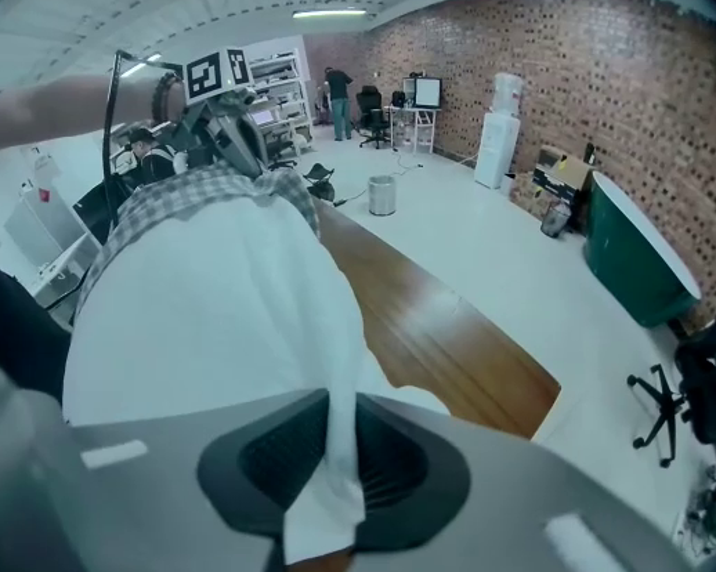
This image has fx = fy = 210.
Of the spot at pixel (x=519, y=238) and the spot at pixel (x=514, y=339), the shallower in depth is the spot at pixel (x=514, y=339).
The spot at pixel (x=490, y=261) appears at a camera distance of one hundred forty-two centimetres.
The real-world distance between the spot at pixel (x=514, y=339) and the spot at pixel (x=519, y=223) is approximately one hundred thirty-five centimetres.
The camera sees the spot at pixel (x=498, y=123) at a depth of one hundred seventy-one centimetres.
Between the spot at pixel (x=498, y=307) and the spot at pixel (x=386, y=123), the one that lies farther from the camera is the spot at pixel (x=386, y=123).
